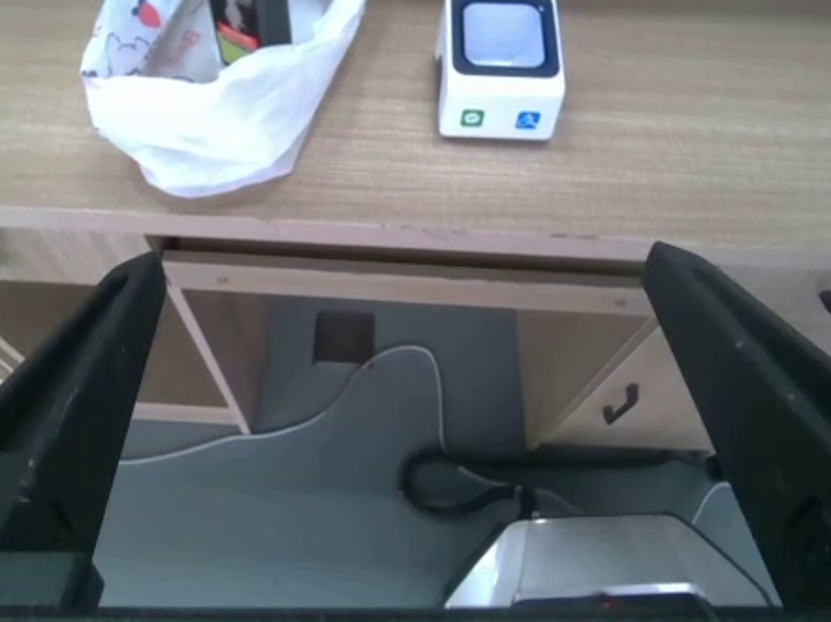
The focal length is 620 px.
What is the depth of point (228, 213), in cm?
48.4
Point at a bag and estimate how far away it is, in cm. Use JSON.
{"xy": [213, 98], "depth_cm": 42.1}
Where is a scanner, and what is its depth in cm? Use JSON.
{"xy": [502, 61], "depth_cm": 48.9}
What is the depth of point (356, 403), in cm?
115.9
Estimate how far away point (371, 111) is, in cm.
54.2
